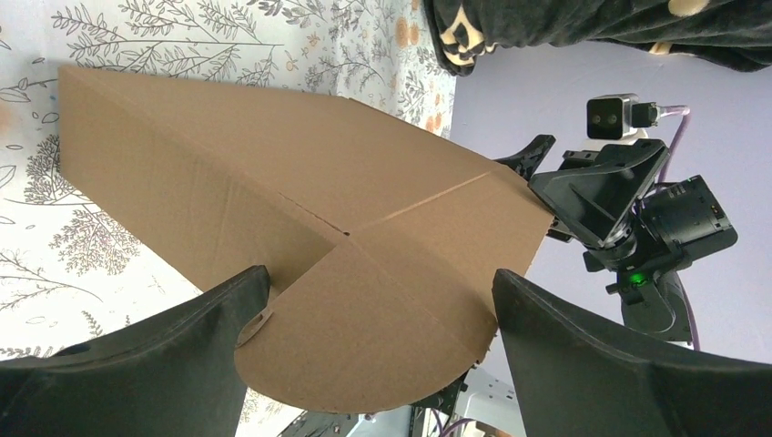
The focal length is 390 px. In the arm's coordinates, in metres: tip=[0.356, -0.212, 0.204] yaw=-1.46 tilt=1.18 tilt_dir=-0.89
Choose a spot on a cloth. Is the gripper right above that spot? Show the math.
Cloth: pixel (86, 282)
Where the gripper would land: (382, 271)
Gap right in the image ≈ -0.011 m
Gap up in the image ≈ -0.048 m
Image right, in the arm's axes = (cos(yaw), sin(yaw)) = (cos(-1.46), sin(-1.46)) = (0.111, -0.994)
Image up, in the arm's axes = (-sin(yaw), cos(yaw)) = (0.994, 0.111)
Move = gap right * image right + gap up * image up = -0.011 * (0.111, -0.994) + (-0.048) * (0.994, 0.111) = (-0.049, 0.006) m
Goal = tip + move = (0.356, -0.212) + (-0.049, 0.006) = (0.307, -0.206) m
Distance to move = sqrt((-0.049)^2 + 0.006^2) = 0.049 m
Lined up (within 0.02 m)? 0.049 >= 0.02, so no
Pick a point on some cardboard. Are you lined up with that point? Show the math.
Cardboard: pixel (282, 179)
Where the gripper would land: (382, 271)
Gap right in the image ≈ -0.001 m
Gap up in the image ≈ 0.030 m
Image right, in the arm's axes = (cos(yaw), sin(yaw)) = (cos(-1.46), sin(-1.46)) = (0.111, -0.994)
Image up, in the arm's axes = (-sin(yaw), cos(yaw)) = (0.994, 0.111)
Move = gap right * image right + gap up * image up = -0.001 * (0.111, -0.994) + 0.030 * (0.994, 0.111) = (0.030, 0.004) m
Goal = tip + move = (0.356, -0.212) + (0.030, 0.004) = (0.386, -0.208) m
Distance to move = sqrt(0.030^2 + 0.004^2) = 0.030 m
Lined up (within 0.02 m)? 0.030 >= 0.02, so no
